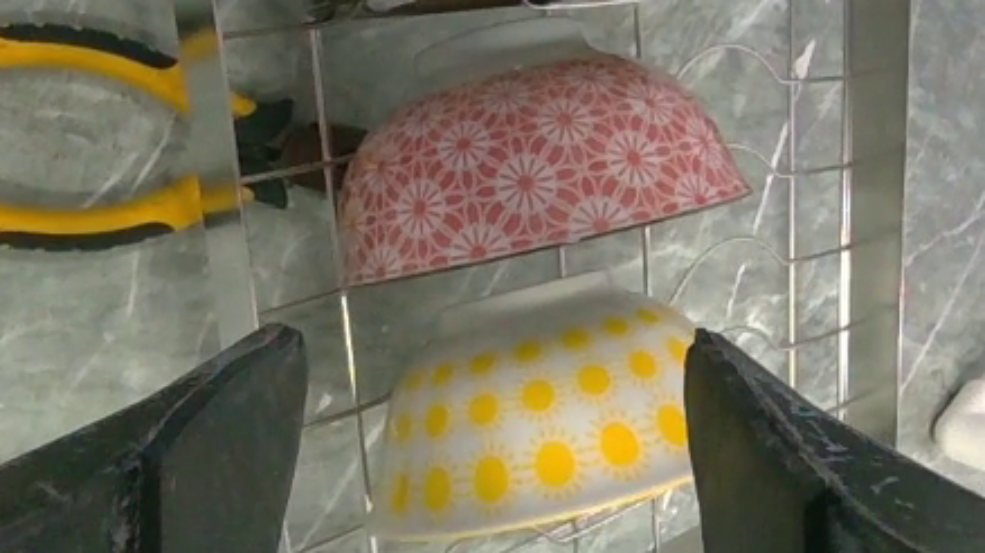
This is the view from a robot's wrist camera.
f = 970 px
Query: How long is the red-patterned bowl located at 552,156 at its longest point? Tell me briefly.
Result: Approximately 0.094m.
